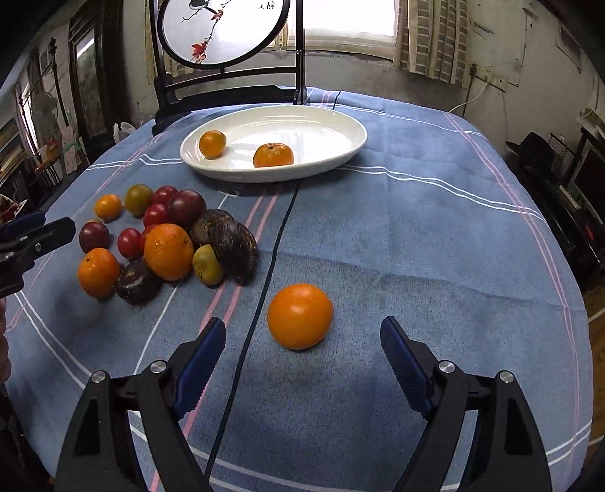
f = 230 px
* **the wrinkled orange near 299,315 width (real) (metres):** 0.038
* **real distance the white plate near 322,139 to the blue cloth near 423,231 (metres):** 0.207
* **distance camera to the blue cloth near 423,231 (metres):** 0.197
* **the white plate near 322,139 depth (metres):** 0.312
